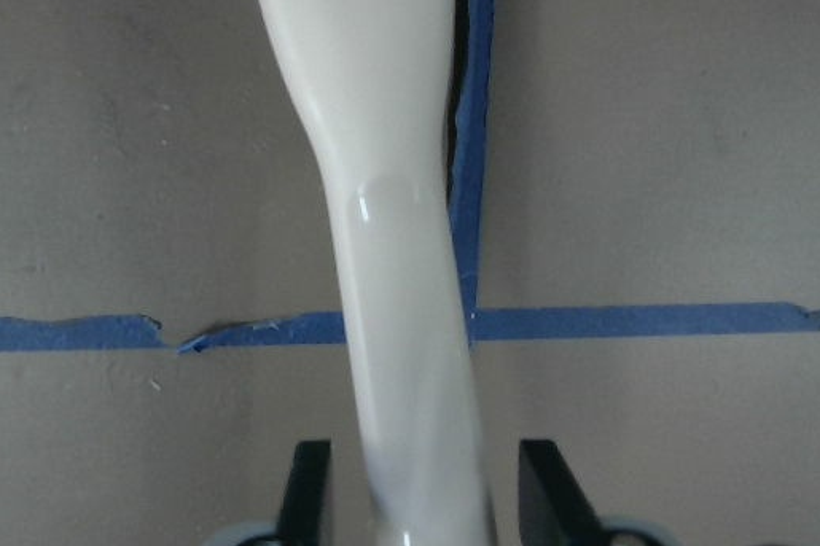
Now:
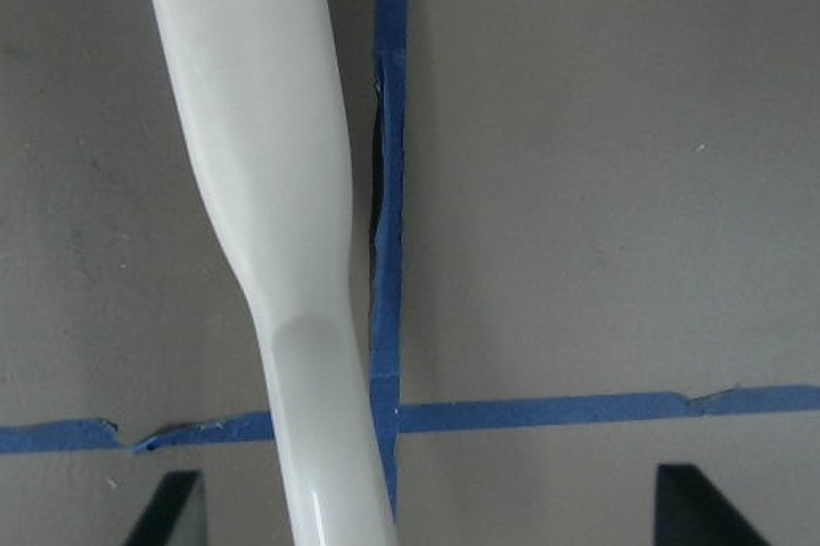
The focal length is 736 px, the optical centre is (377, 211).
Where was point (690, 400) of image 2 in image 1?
[809, 312]
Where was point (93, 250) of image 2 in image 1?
[129, 123]
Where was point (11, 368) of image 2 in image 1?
[42, 256]
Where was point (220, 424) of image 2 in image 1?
[275, 324]
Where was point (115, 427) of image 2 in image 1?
[158, 325]
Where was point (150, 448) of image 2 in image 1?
[197, 348]
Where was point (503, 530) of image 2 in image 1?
[587, 450]
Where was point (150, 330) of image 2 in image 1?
[196, 217]
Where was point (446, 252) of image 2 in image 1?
[538, 134]
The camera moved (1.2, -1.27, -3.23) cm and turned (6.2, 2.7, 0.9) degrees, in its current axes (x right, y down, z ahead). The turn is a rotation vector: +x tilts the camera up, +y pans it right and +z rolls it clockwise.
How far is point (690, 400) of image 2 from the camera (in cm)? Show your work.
In image 1: (809, 312)
Lens distortion: small
Corrected for the turn = (809, 312) rotated by (-6.2, -2.7, -0.9) degrees = (774, 384)
Disparity in x = 774 - 690 = 84 px
Pixels from centre = 774 - 377 = 397 px
Depth = (focal length · move right - pixels from centre · move ahead) / disparity = (736 · 1.2 - 397 · (-3.23)) / 84 = (883.2 - (-1282.31)) / 84 = 2165.51 / 84 = 25.8 cm
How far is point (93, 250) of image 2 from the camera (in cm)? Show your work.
In image 1: (129, 123)
Lens distortion: small
Corrected for the turn = (129, 123) rotated by (-6.2, -2.7, -0.9) degrees = (91, 206)
Disparity in y = 206 - 250 = -44 px
Pixels from centre = 206 - 211 = -5 px
Depth = (focal length · move down - pixels from centre · move ahead) / disparity = (736 · (-1.27) - (-5) · (-3.23)) / (-44) = (-934.72 - 16.15) / (-44) = -950.87 / (-44) = 21.6 cm
